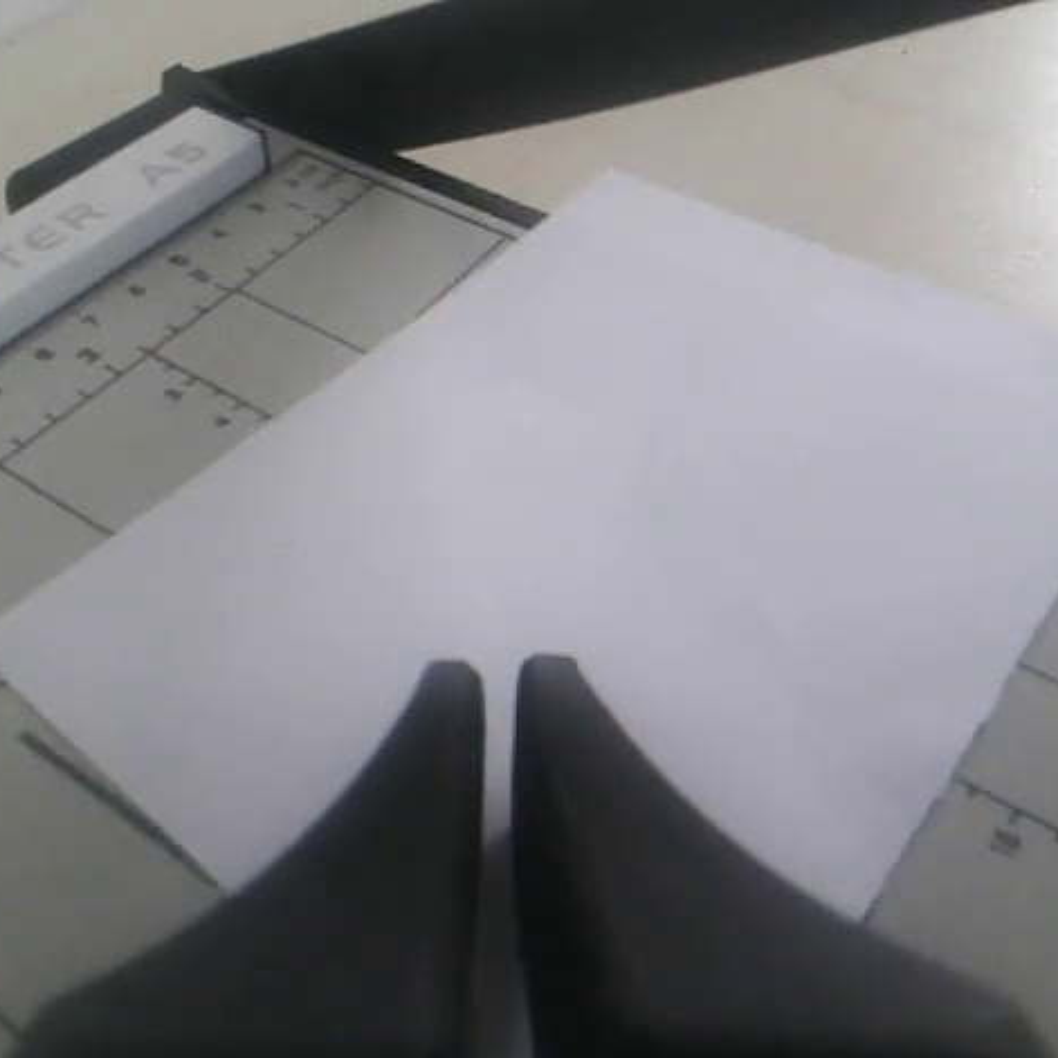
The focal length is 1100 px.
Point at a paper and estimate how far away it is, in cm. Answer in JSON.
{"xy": [713, 459], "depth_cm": 17.1}
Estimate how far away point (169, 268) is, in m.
0.20
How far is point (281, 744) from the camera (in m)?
0.14
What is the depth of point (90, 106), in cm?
30.8
